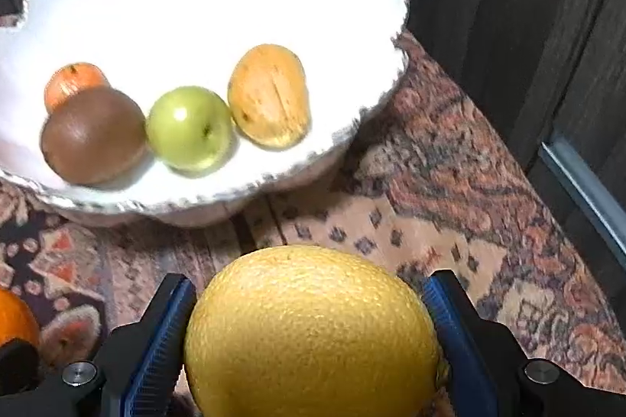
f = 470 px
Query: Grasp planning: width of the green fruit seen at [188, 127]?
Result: Approx. 4.8 cm.
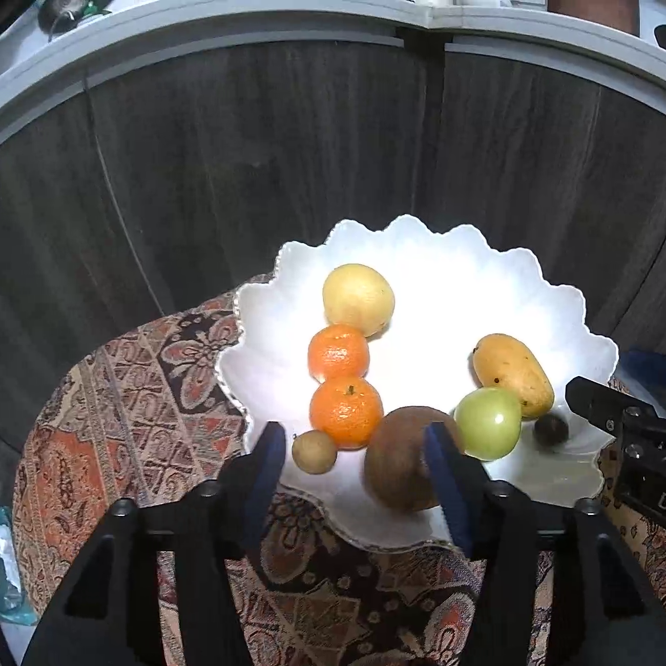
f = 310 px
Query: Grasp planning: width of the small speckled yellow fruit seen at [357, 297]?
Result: Approx. 5.8 cm.
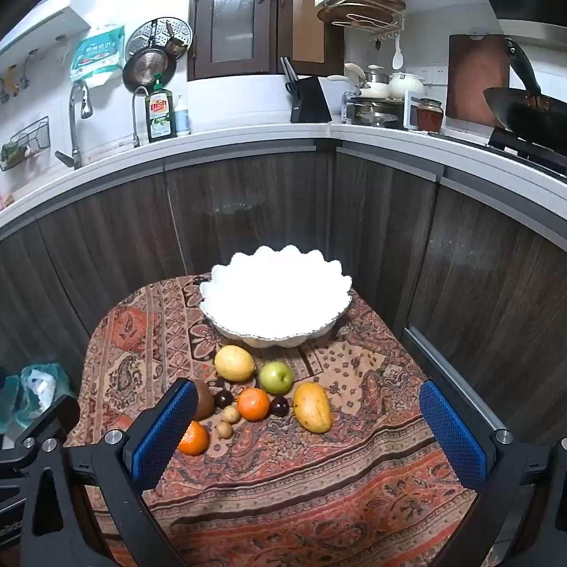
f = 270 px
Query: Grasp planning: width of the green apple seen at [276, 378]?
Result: Approx. 5.0 cm.
